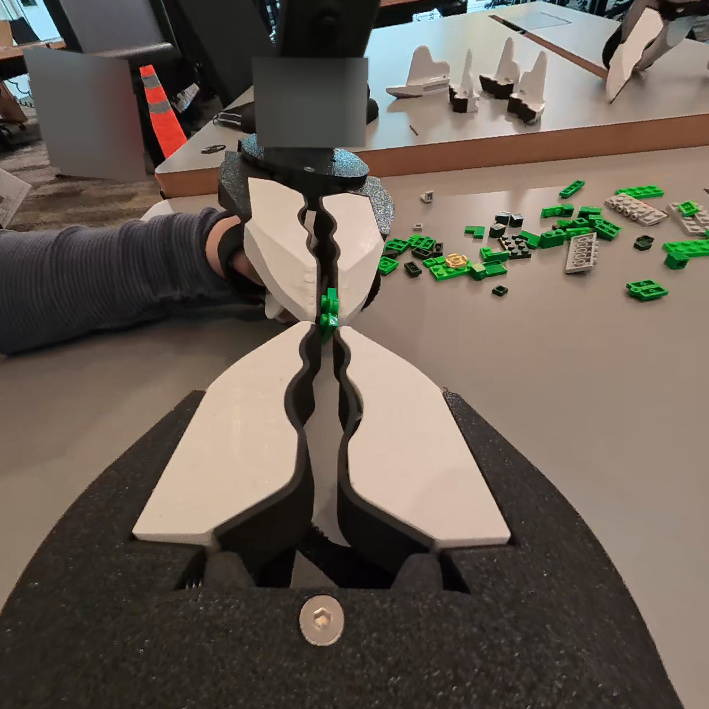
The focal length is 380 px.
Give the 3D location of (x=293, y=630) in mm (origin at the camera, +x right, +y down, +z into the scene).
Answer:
(-8, 35, 48)

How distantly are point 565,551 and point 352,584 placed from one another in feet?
0.386

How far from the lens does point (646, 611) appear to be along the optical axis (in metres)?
0.146

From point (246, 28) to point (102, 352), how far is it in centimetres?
100.1

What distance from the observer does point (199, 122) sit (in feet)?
10.832

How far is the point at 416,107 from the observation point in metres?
0.544

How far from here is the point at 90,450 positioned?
21.3 centimetres

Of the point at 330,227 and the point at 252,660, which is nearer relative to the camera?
the point at 252,660

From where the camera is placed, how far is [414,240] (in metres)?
0.337

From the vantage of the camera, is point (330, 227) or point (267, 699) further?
point (330, 227)

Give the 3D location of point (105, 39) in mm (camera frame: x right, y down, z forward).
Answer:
(-352, -440, 511)

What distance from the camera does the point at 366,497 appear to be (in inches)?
2.74

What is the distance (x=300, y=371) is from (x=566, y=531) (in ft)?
0.214

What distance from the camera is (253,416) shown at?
85 mm

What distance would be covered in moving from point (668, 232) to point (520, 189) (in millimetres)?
130

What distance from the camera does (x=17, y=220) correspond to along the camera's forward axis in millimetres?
2295

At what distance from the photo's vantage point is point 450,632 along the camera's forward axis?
0.049 meters

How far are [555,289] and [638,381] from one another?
0.087 meters

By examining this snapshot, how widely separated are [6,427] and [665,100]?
678 mm

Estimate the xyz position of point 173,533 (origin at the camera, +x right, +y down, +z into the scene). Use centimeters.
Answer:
(-3.0, 3.0, 6.1)
